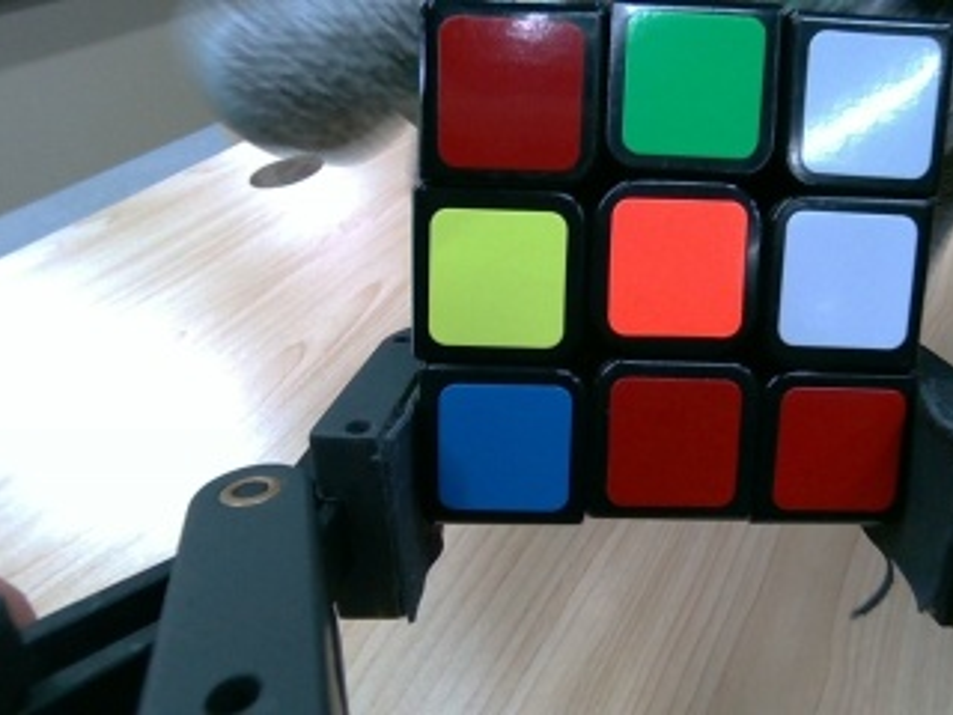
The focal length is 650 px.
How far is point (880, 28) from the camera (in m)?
0.08
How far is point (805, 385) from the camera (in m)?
0.08
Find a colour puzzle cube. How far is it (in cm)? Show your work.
Position in the image: (680, 150)
Edge pixels: (415, 260), (924, 260)
Span in pixels = 924 - 415 = 509 px
Actual span ≈ 6.4 cm
Distance from the camera = focal length × actual span / span in pixels = 650 × 6.4 / 509 = 8.2 cm
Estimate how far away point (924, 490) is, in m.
0.08
